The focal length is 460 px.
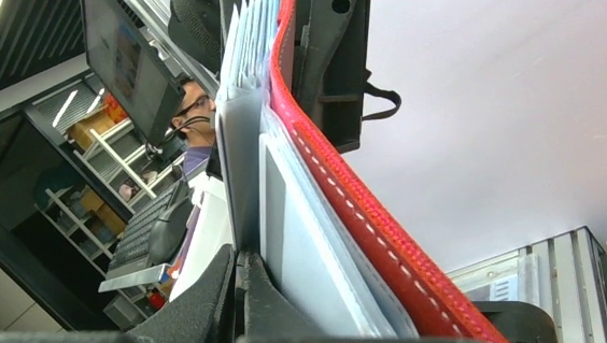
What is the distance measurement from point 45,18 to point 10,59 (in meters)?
0.47

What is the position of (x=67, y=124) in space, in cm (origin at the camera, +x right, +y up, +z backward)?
(-232.2, 46.7, -436.3)

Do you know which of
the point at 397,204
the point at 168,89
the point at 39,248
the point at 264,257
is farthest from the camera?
the point at 39,248

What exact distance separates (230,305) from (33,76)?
5.09 meters

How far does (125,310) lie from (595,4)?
486.2cm

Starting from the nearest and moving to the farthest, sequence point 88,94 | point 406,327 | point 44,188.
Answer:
1. point 406,327
2. point 44,188
3. point 88,94

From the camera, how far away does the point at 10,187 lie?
13.201ft

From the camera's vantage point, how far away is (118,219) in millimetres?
4355

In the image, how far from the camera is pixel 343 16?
7.70 inches

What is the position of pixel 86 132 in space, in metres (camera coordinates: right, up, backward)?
(-2.015, 0.361, -4.140)

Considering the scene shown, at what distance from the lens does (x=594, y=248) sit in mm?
625

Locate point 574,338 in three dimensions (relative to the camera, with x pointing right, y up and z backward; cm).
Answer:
(29.0, -18.1, -51.6)

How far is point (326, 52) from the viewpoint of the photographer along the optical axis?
0.19m

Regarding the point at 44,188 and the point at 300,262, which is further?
the point at 44,188

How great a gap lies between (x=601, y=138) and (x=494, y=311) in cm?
30.7

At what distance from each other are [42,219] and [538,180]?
4443 millimetres

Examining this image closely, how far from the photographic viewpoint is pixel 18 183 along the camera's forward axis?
13.495 feet

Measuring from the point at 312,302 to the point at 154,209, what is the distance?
0.67m

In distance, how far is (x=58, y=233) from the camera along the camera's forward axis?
13.507ft

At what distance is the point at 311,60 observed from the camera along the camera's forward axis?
0.18m

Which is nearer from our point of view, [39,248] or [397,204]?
[397,204]

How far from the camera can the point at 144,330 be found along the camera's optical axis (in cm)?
7.8
